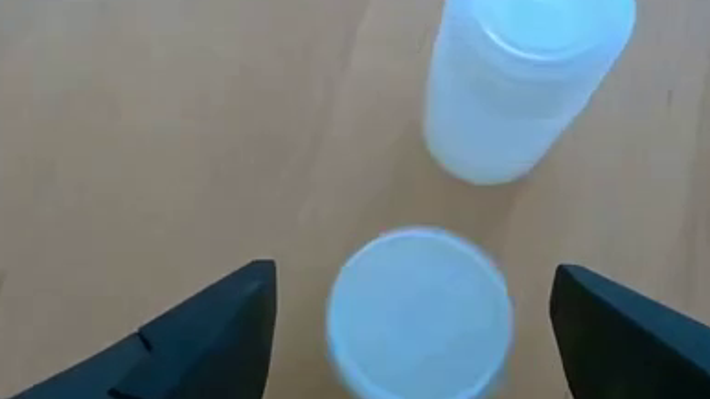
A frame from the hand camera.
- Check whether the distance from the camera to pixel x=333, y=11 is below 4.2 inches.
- no
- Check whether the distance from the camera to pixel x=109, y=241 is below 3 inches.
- no
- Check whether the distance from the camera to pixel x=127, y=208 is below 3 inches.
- no
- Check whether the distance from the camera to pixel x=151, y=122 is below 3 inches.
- no
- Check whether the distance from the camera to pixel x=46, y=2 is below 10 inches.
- yes
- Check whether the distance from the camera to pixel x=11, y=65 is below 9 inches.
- yes
